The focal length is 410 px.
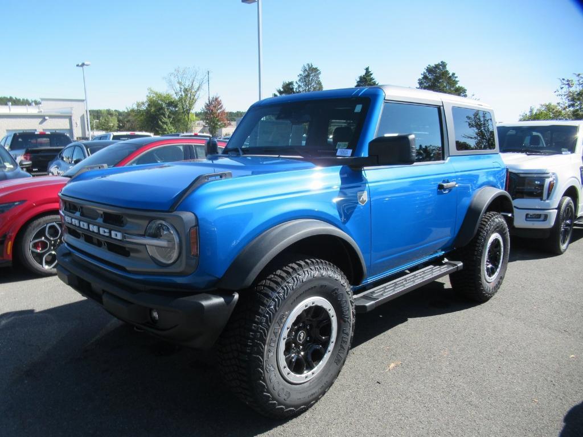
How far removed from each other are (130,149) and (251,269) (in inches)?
193

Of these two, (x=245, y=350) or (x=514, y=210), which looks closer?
(x=245, y=350)

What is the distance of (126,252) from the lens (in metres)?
2.40

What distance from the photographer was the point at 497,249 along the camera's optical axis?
449 centimetres

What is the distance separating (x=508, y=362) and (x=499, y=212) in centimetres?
198

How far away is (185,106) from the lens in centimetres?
4844

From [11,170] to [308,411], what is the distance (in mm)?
6601

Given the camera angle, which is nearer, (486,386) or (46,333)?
(486,386)

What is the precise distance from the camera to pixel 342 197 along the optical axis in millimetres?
2811

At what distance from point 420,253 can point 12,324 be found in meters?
3.76

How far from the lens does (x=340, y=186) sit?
280 centimetres

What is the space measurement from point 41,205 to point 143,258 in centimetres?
347

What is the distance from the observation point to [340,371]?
3.01 m

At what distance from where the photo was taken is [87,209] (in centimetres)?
266

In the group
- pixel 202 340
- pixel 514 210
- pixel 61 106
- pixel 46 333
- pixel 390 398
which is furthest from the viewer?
pixel 61 106

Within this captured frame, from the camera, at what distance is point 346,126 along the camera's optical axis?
3.24 metres

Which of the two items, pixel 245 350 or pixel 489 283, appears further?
pixel 489 283

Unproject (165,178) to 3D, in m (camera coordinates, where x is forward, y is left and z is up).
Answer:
(2.56, 0.78, 0.25)

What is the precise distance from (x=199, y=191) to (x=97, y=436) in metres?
1.52

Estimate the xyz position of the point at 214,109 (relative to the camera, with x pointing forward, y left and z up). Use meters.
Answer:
(59.19, 11.08, 15.65)

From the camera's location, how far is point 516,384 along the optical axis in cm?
288

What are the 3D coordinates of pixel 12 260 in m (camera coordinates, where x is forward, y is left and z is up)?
(5.02, 3.40, -0.51)

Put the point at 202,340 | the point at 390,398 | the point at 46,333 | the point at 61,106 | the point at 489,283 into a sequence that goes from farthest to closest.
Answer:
the point at 61,106
the point at 489,283
the point at 46,333
the point at 390,398
the point at 202,340
